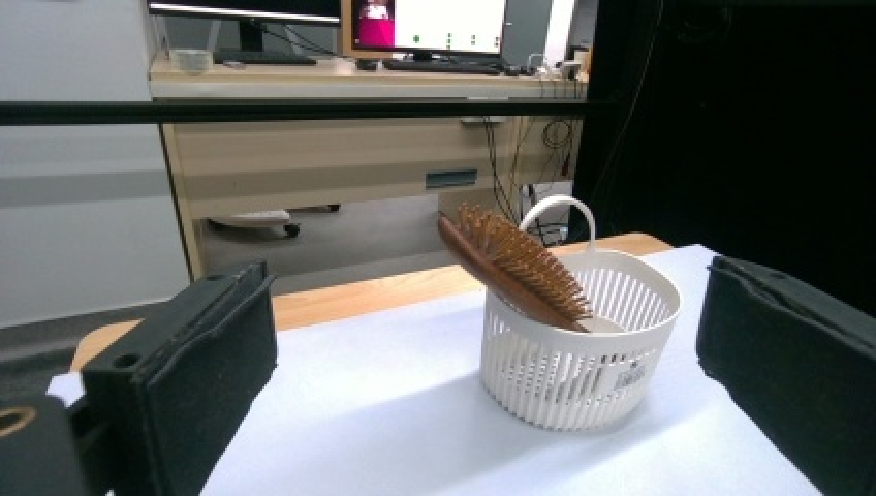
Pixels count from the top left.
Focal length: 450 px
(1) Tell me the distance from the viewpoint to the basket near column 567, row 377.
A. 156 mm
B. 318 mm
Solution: B. 318 mm
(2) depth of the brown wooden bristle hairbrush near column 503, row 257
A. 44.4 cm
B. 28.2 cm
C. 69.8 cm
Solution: B. 28.2 cm
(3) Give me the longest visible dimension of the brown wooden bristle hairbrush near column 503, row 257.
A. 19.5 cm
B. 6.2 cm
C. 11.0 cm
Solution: C. 11.0 cm
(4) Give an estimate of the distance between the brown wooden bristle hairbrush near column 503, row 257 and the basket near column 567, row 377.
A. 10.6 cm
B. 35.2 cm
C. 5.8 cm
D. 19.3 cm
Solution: A. 10.6 cm
